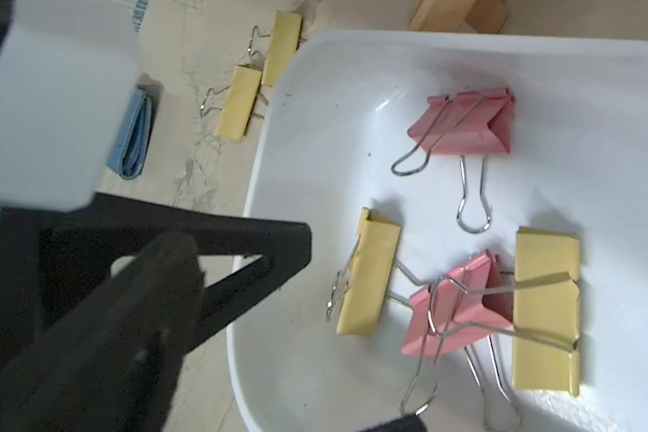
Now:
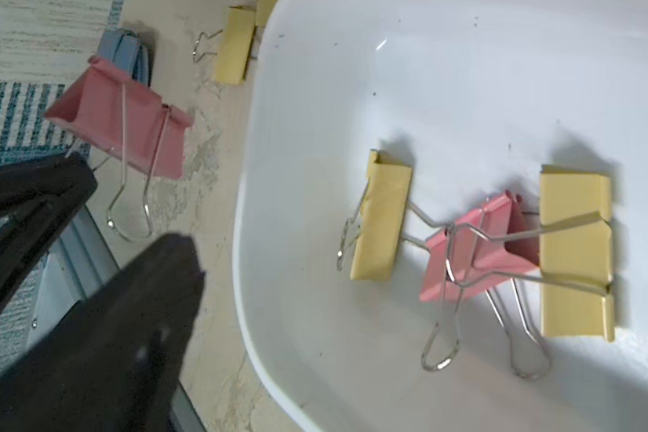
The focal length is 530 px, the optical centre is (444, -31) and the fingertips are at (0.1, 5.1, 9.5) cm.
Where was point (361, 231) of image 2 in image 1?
[350, 286]
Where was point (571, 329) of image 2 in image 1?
[540, 384]
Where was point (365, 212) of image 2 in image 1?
[355, 268]
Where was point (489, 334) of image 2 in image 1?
[464, 390]
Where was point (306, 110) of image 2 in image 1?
[306, 166]
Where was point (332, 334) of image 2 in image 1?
[317, 385]
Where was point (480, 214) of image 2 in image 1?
[462, 272]
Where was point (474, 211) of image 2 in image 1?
[456, 269]
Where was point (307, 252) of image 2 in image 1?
[298, 304]
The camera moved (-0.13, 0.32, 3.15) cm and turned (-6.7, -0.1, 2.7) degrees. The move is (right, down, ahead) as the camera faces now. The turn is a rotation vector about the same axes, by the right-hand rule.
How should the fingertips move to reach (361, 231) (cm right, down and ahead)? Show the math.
Same point in image 1: (350, 286)
Lens distortion: small, but non-square pixels can throw off triangulation
Depth ≈ 25.0 cm
Right of the camera ≈ -3.9 cm
Down from the camera ≈ 11.5 cm
From the fingertips = (right, down, depth) − fingertips = (-3.9, 11.5, 25.0) − (0.1, 5.1, 9.5) = (-4.0, 6.4, 15.5) cm
Would closing now pinch that exact spot? no
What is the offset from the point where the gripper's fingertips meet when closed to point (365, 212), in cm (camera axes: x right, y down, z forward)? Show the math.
Same point in image 1: (355, 268)
Lens distortion: small, but non-square pixels can throw off triangulation
Depth ≈ 25.1 cm
Right of the camera ≈ -3.7 cm
Down from the camera ≈ 10.8 cm
From the fingertips = (right, down, depth) − fingertips = (-3.7, 10.8, 25.1) − (0.1, 5.1, 9.5) = (-3.8, 5.7, 15.6) cm
Would closing now pinch that exact spot? no
